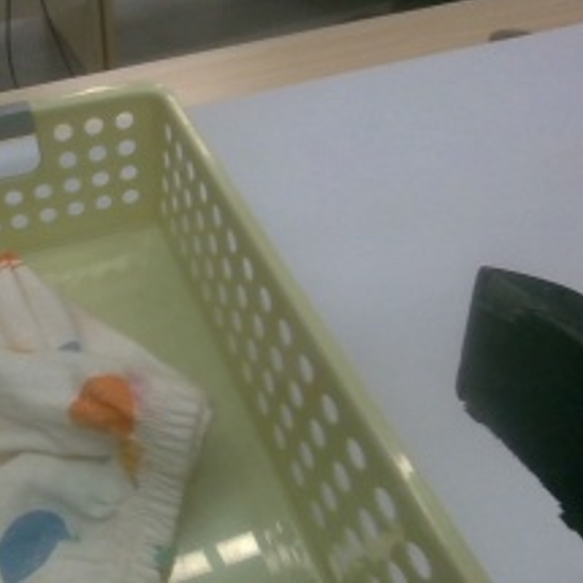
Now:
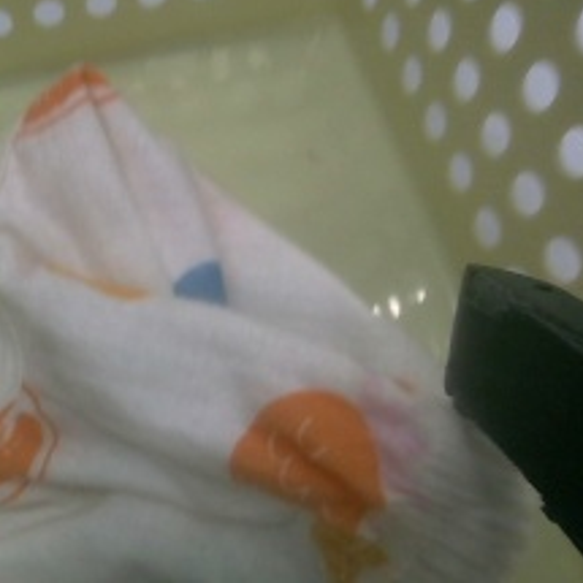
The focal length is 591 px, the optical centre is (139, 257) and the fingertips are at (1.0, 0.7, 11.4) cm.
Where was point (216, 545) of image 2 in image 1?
[73, 472]
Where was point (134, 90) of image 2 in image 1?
[40, 267]
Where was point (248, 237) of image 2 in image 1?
[95, 329]
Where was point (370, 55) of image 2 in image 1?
[169, 239]
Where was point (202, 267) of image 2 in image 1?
[69, 343]
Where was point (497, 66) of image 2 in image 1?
[219, 234]
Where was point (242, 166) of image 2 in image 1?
[101, 303]
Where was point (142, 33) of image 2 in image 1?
[43, 237]
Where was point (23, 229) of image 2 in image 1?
out of view
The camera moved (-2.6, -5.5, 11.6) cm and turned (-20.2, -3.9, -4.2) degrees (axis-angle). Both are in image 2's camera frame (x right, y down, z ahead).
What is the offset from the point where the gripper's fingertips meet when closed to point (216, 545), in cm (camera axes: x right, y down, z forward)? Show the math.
In image 1: (73, 472)
Lens distortion: small
Without the rotation = (73, 472) rotated by (20.2, 3.9, 4.2) degrees = (109, 251)
Disparity in y = 251 - 545 = -294 px
Pixels from centre = 251 - 257 = -6 px
Depth = (focal length · move down - pixels from centre · move ahead) / disparity = (591 · (-5.5) - (-6) · 11.6) / (-294) = (-3250.5 - (-69.6)) / (-294) = -3180.9 / (-294) = 10.8 cm
Right of the camera = (x - centre x) · depth / focal length = (216 - 139) · 10.8 / 591 = 1.4 cm
Down from the camera = (y - centre y) · depth / focal length = (545 - 257) · 10.8 / 591 = 5.3 cm
Offset = (right, down, depth) - fingertips = (1.4, 5.3, 10.8) - (1.0, 0.7, 11.4) = (0.4, 4.6, -0.6) cm
If I closed now, would that point be between the fingertips? no
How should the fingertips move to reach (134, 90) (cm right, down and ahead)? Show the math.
In image 1: (40, 267)
Lens distortion: small
Without the rotation = (40, 267) rotated by (20.2, 3.9, 4.2) degrees = (84, 45)
Disparity in x = 84 - 134 = -50 px
Pixels from centre = 84 - 139 = -55 px
Depth = (focal length · move right - pixels from centre · move ahead) / disparity = (591 · (-2.6) - (-55) · 11.6) / (-50) = (-1536.6 - (-638)) / (-50) = -898.6 / (-50) = 18.0 cm
Right of the camera = (x - centre x) · depth / focal length = (134 - 139) · 18.0 / 591 = -0.2 cm
Down from the camera = (y - centre y) · depth / focal length = (90 - 257) · 18.0 / 591 = -5.1 cm
Offset = (right, down, depth) - fingertips = (-0.2, -5.1, 18.0) - (1.0, 0.7, 11.4) = (-1.2, -5.8, 6.6) cm
If I closed now, would that point be between the fingertips? no
